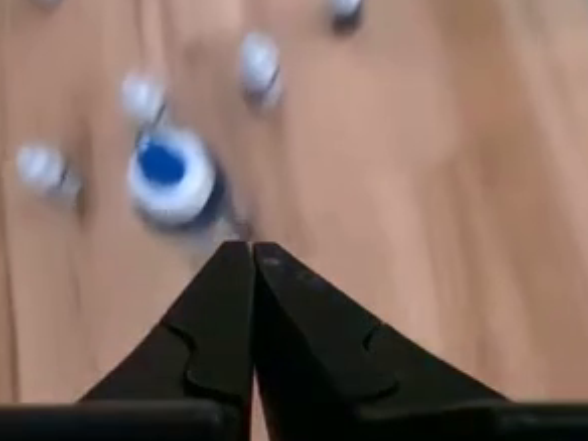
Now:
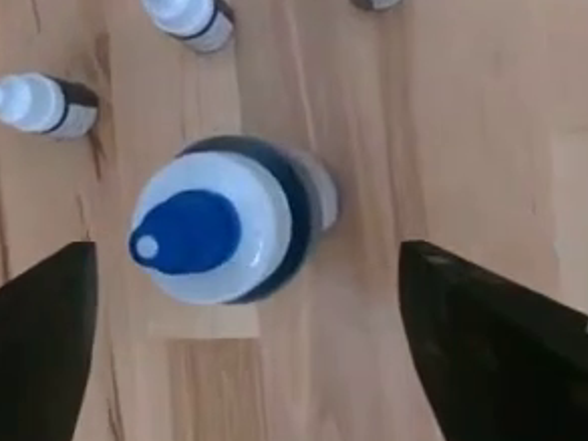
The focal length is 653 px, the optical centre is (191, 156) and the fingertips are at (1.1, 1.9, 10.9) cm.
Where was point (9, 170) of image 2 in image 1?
[15, 235]
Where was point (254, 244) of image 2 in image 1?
[193, 178]
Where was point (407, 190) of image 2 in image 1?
[293, 219]
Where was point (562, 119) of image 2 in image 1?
[378, 168]
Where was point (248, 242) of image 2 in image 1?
[190, 176]
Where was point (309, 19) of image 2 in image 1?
[221, 119]
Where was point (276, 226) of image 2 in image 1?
[205, 176]
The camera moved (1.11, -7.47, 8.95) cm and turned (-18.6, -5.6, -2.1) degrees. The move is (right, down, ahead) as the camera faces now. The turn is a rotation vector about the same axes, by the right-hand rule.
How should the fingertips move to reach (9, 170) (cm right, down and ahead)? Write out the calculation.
In image 1: (15, 235)
Lens distortion: small
Corrected for the turn = (15, 235) rotated by (18.6, 5.6, 2.1) degrees = (81, 16)
Disparity in y = 16 - 170 = -154 px
Pixels from centre = 16 - 156 = -140 px
Depth = (focal length · move down - pixels from centre · move ahead) / disparity = (653 · (-7.47) - (-140) · 8.95) / (-154) = (-4877.91 - (-1253)) / (-154) = -3624.91 / (-154) = 23.5 cm
Right of the camera = (x - centre x) · depth / focal length = (9 - 191) · 23.5 / 653 = -6.5 cm
Down from the camera = (y - centre y) · depth / focal length = (170 - 156) · 23.5 / 653 = 0.5 cm
Offset = (right, down, depth) - fingertips = (-6.5, 0.5, 23.5) - (1.1, 1.9, 10.9) = (-7.6, -1.4, 12.6) cm
Is that point where the fingertips would close? no
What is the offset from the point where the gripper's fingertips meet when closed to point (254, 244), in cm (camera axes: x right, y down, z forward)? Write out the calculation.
In image 1: (193, 178)
Lens distortion: small
Corrected for the turn = (193, 178) rotated by (18.6, 5.6, 2.1) degrees = (262, -39)
Disparity in y = -39 - 244 = -283 px
Pixels from centre = -39 - 156 = -195 px
Depth = (focal length · move down - pixels from centre · move ahead) / disparity = (653 · (-7.47) - (-195) · 8.95) / (-283) = (-4877.91 - (-1745.25)) / (-283) = -3132.66 / (-283) = 11.1 cm
Right of the camera = (x - centre x) · depth / focal length = (254 - 191) · 11.1 / 653 = 1.1 cm
Down from the camera = (y - centre y) · depth / focal length = (244 - 156) · 11.1 / 653 = 1.5 cm
Offset = (right, down, depth) - fingertips = (1.1, 1.5, 11.1) - (1.1, 1.9, 10.9) = (0.0, -0.4, 0.2) cm
Is that point where the fingertips would close? yes
